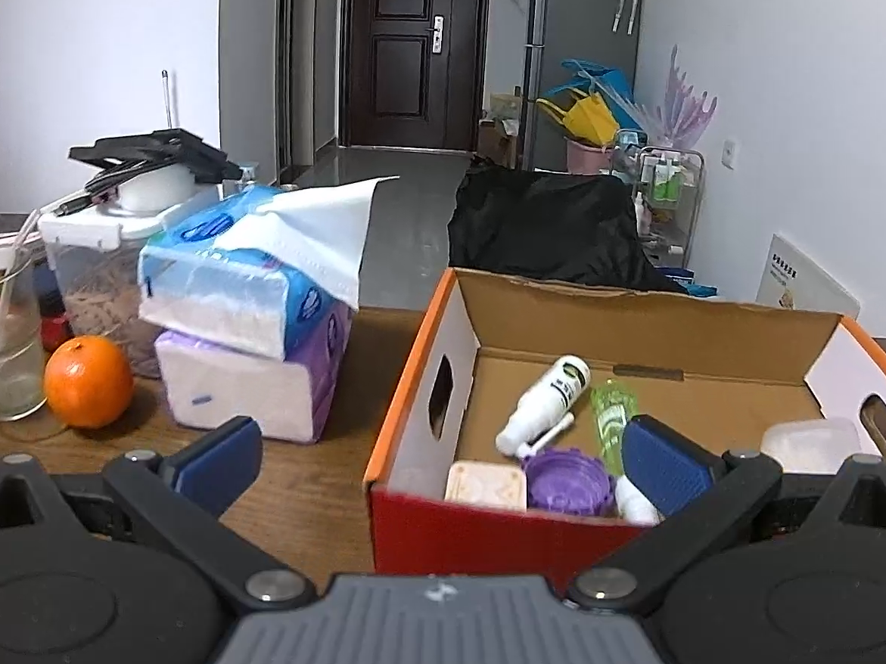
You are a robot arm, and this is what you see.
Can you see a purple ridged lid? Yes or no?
Yes.
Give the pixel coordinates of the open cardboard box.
(665, 325)
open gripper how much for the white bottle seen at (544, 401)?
3.5 cm.
